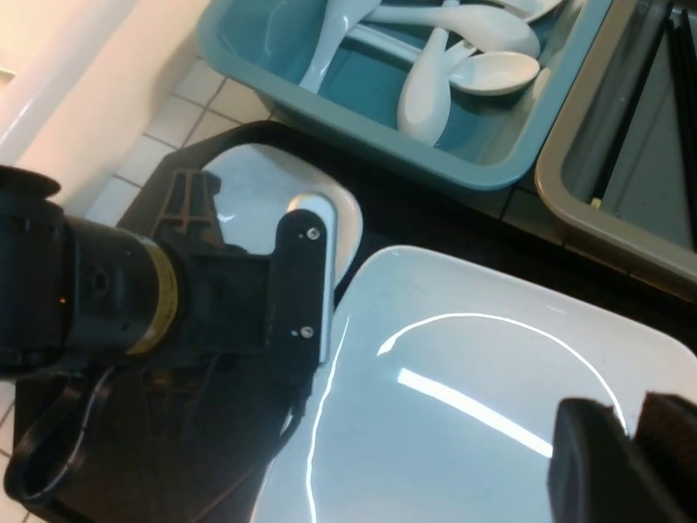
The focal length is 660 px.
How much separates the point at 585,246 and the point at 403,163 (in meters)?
0.13

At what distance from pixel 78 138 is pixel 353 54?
216 mm

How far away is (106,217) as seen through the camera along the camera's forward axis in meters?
0.48

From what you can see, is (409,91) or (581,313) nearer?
(581,313)

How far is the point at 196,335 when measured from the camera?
0.29m

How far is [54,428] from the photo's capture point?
1.316 feet

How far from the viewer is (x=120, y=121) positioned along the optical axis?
46.3 cm

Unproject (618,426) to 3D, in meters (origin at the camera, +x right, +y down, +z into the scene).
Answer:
(0.040, 0.024, 0.095)

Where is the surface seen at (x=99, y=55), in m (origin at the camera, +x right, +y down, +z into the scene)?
(-0.147, -0.122, 0.402)

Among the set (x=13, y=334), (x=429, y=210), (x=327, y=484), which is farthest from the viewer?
(x=429, y=210)

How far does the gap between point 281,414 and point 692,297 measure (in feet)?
0.89

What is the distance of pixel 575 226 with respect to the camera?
14.66 inches

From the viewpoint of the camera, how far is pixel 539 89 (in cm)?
44.1

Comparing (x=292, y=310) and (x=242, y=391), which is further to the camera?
(x=242, y=391)

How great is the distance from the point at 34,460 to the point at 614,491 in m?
0.41

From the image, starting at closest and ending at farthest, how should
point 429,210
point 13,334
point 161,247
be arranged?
1. point 13,334
2. point 161,247
3. point 429,210

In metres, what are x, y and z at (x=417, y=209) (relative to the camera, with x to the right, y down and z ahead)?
(0.049, -0.037, 0.466)

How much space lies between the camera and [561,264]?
44.3cm

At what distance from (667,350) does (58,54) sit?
0.40 m

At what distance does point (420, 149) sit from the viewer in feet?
1.28

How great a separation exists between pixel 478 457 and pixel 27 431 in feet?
0.90

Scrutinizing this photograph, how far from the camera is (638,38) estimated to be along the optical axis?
1.625ft

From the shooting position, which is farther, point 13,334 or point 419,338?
point 419,338
